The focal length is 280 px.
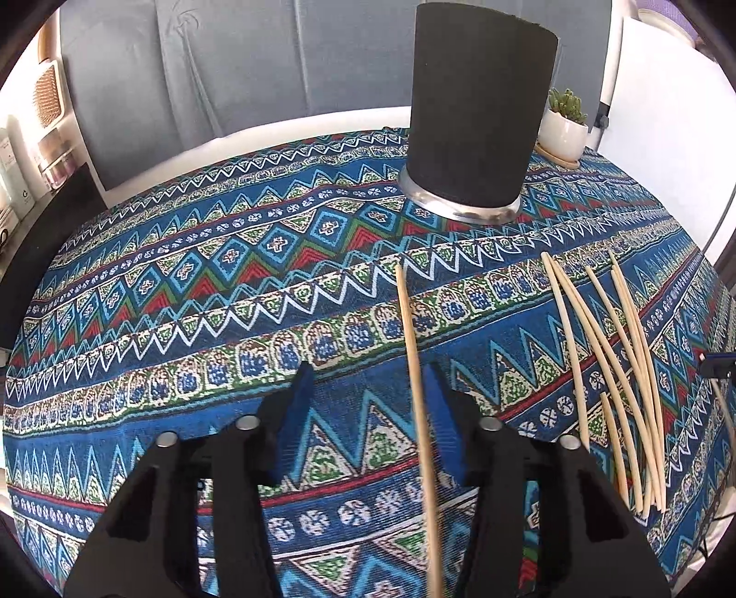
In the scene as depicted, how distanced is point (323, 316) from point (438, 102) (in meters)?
0.160

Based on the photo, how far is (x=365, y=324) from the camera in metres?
0.146

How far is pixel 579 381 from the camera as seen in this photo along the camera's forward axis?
0.116m

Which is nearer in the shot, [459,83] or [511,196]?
[459,83]

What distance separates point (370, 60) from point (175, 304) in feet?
1.420

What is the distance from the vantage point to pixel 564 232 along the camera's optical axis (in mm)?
202

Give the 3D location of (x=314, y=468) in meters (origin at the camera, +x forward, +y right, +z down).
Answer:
(0.102, -0.022, 0.070)

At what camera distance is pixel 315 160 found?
26.7 centimetres

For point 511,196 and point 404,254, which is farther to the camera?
point 511,196

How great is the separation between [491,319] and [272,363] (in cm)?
11.9

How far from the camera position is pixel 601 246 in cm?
19.6

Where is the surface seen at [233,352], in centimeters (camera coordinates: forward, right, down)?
(13.5, -7.0, 2.7)

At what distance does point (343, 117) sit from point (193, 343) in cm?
41.8

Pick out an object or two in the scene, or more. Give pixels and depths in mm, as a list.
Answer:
- single stray chopstick [414, 368]: 131 mm

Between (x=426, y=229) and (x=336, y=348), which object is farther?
(x=426, y=229)

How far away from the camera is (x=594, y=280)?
16.7 cm

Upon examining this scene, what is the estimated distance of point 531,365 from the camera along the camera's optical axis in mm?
130

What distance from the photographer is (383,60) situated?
32.9 centimetres
